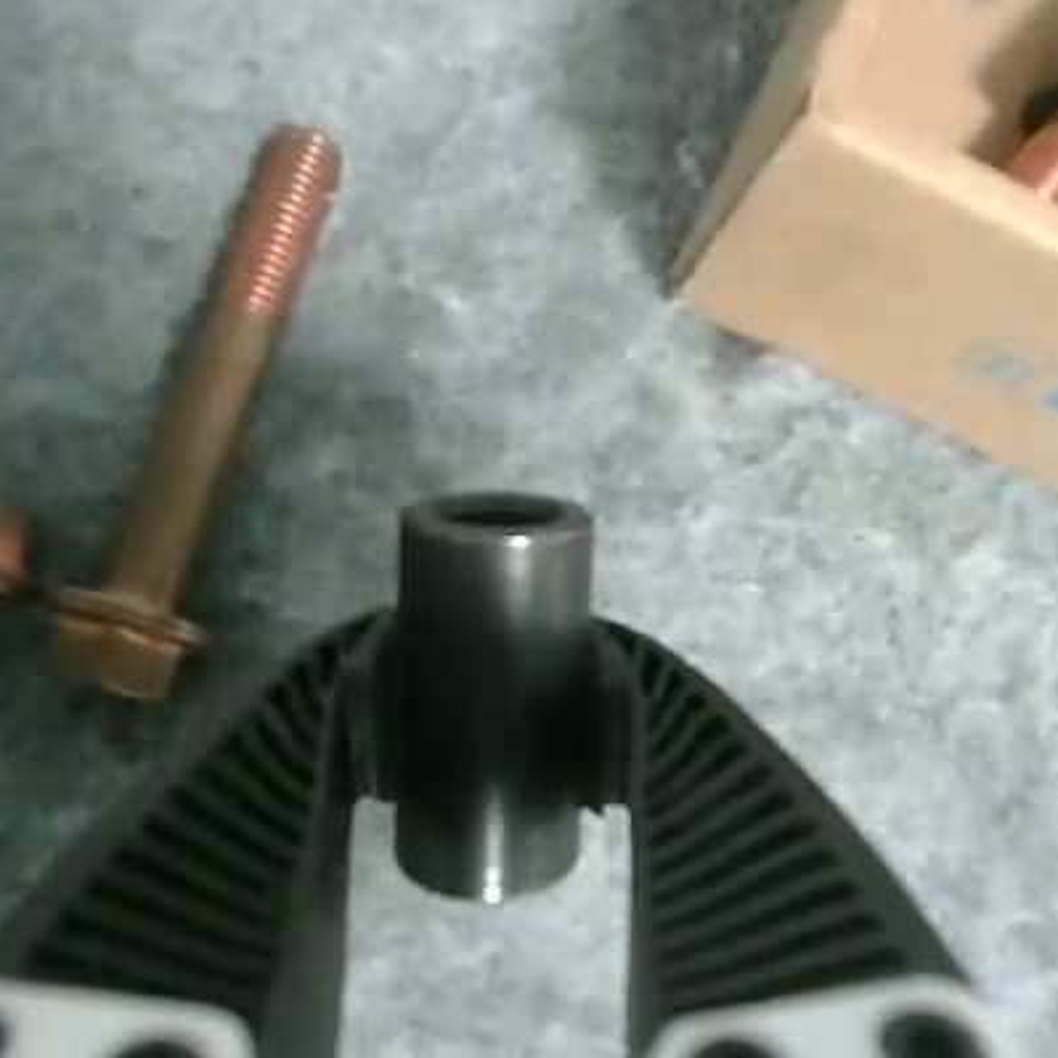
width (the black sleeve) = 2 centimetres.
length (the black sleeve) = 4 centimetres.
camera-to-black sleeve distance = 11 centimetres.
